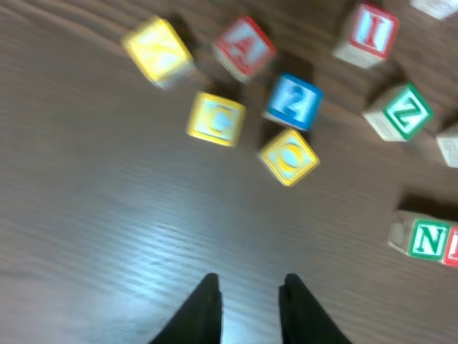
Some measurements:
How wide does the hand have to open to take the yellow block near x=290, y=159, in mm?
32 mm
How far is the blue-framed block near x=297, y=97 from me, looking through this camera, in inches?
8.6 in
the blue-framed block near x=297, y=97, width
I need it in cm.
3.4 cm
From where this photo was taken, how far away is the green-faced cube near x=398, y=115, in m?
0.227 m
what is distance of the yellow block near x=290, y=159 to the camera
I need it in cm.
22.5 cm
